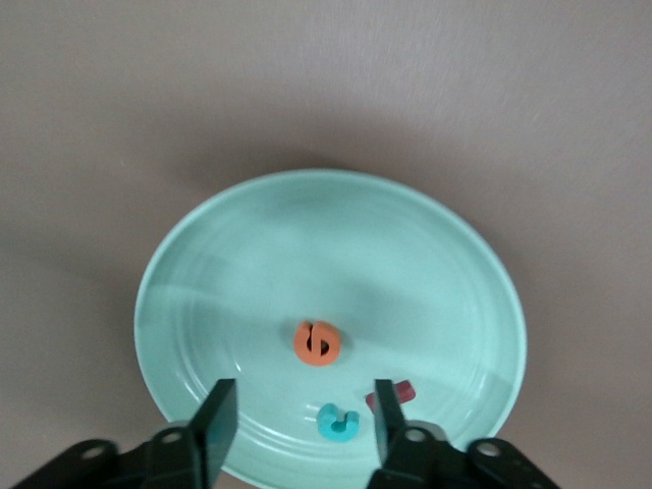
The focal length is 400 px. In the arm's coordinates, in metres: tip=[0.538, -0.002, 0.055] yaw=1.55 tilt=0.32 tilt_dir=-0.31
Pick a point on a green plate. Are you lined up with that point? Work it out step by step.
Green plate: pixel (255, 255)
Where the gripper would land: (319, 321)
Offset right in the picture ≈ -0.033 m
Offset up in the picture ≈ 0.038 m
Picture right, in the arm's axes = (cos(yaw), sin(yaw)) = (cos(1.55), sin(1.55)) = (0.021, 1.000)
Picture up, in the arm's axes = (-sin(yaw), cos(yaw)) = (-1.000, 0.021)
Move = offset right · picture right + offset up · picture up = -0.033 · (0.021, 1.000) + 0.038 · (-1.000, 0.021) = (-0.039, -0.032) m
Goal = tip + move = (0.538, -0.002) + (-0.039, -0.032) = (0.499, -0.034) m
Length of the move = √((-0.039)² + (-0.032)²) = 0.050 m
Lined up (within 0.02 m)? 0.050 ≥ 0.02, so no
